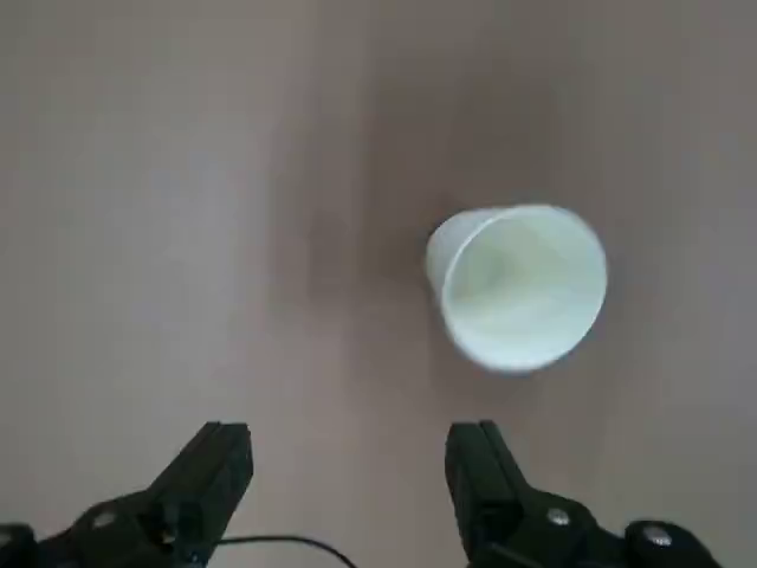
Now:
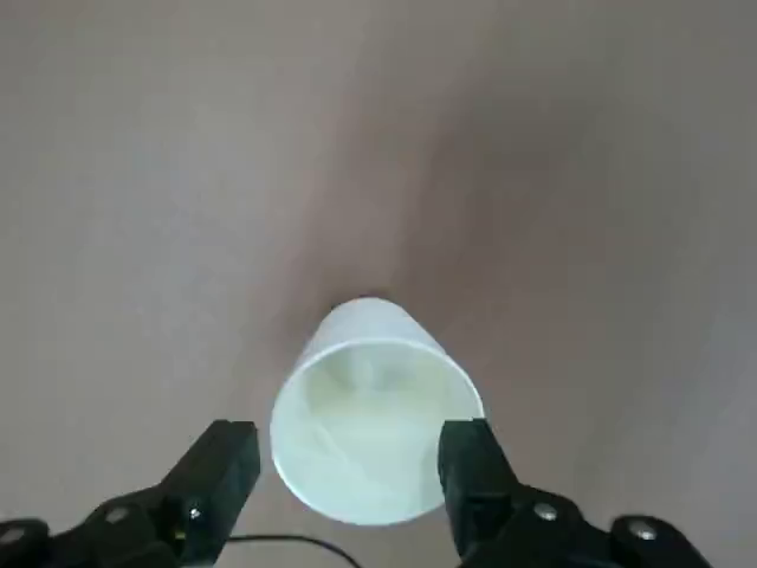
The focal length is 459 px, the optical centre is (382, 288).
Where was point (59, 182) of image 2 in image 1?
[193, 173]
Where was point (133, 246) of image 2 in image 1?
[261, 214]
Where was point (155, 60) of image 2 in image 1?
[253, 52]
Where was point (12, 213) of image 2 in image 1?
[160, 208]
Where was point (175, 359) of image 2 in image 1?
[311, 303]
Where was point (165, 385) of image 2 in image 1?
[306, 328]
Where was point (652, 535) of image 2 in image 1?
on the gripper
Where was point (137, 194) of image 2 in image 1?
[257, 168]
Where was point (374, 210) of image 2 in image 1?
[450, 138]
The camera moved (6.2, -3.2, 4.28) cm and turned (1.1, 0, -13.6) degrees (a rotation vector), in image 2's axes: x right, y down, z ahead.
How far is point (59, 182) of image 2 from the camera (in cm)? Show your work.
Match in image 1: (193, 173)
Lens distortion: small
Without the rotation = (193, 173) rotated by (-1.1, 0, 13.6) degrees = (225, 141)
Disparity in x = 225 - 59 = 166 px
Pixels from centre = 225 - 382 = -157 px
Depth = (focal length · move right - pixels from centre · move ahead) / disparity = (459 · 6.2 - (-157) · 4.28) / 166 = (2845.8 - (-671.96)) / 166 = 3517.76 / 166 = 21.2 cm
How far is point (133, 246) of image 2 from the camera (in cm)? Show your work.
Match in image 1: (261, 214)
Lens distortion: small
Without the rotation = (261, 214) rotated by (-1.1, 0, 13.6) degrees = (281, 197)
Disparity in x = 281 - 133 = 148 px
Pixels from centre = 281 - 382 = -101 px
Depth = (focal length · move right - pixels from centre · move ahead) / disparity = (459 · 6.2 - (-101) · 4.28) / 148 = (2845.8 - (-432.28)) / 148 = 3278.08 / 148 = 22.1 cm
